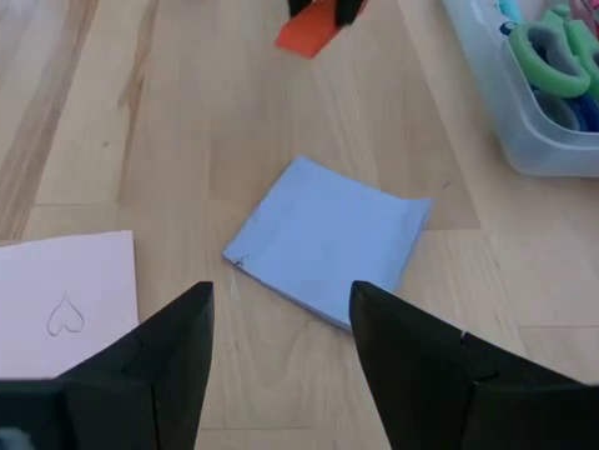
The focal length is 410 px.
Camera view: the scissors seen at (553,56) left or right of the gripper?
Right!

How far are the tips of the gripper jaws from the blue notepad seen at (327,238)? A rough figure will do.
Close to 9 centimetres.

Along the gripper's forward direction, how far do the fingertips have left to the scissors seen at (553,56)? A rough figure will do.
Still 14 centimetres.

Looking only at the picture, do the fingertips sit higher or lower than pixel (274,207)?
The fingertips are lower in the picture.

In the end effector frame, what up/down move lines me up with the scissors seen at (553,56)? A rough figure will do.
Move 7 centimetres up.

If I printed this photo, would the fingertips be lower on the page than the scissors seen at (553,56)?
Yes.

